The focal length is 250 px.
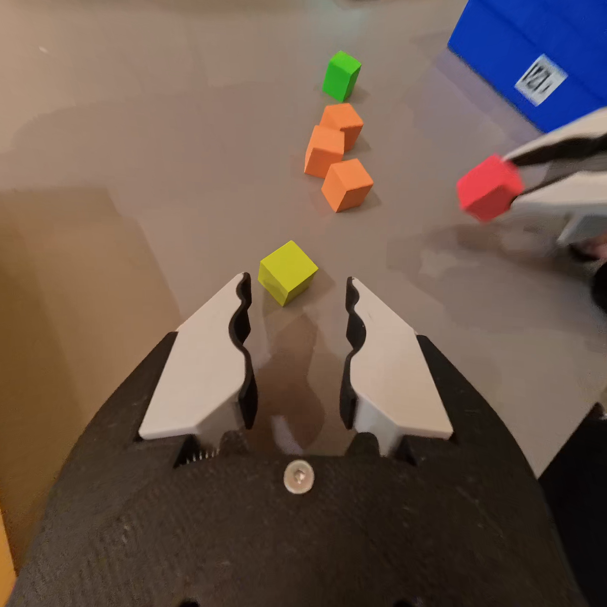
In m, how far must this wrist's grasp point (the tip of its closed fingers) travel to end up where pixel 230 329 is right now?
0.07

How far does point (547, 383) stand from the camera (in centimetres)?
19.3

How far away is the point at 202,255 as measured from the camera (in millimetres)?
169

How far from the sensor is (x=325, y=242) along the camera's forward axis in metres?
0.20

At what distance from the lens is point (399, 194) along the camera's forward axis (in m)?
0.23

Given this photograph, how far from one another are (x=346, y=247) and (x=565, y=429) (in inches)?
8.05

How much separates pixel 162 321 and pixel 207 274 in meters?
0.04

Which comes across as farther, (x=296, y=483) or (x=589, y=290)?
(x=589, y=290)

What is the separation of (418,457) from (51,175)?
0.25 metres

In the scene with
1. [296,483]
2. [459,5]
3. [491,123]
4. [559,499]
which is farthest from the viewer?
[459,5]

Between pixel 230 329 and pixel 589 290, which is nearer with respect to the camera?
pixel 230 329

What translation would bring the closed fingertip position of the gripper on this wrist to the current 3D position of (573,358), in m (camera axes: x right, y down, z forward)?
(0.221, 0.059, 0.055)

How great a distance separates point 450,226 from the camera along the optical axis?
0.23m

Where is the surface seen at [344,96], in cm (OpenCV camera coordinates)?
(4.1, -20.8, 25.7)

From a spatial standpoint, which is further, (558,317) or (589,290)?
(589,290)

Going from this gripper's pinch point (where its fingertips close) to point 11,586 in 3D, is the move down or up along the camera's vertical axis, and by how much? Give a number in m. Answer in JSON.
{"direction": "down", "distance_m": 0.122}

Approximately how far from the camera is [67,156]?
0.17m

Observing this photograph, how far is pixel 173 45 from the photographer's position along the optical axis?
9.28 inches

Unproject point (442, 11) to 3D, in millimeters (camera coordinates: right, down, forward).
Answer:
(219, -459, 401)

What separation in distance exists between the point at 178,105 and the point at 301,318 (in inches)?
8.15

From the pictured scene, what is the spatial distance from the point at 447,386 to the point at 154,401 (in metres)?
0.08

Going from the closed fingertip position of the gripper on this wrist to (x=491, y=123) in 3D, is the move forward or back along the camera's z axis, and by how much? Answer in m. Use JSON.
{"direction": "forward", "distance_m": 0.159}

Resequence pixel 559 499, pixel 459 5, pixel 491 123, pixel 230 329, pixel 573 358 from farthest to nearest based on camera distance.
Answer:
pixel 459 5 → pixel 491 123 → pixel 573 358 → pixel 559 499 → pixel 230 329

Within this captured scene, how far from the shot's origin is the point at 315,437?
0.14 m

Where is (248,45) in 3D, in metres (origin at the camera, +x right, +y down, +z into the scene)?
(-0.056, -0.264, 0.261)

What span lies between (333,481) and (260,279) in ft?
0.44

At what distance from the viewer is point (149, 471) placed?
54 millimetres
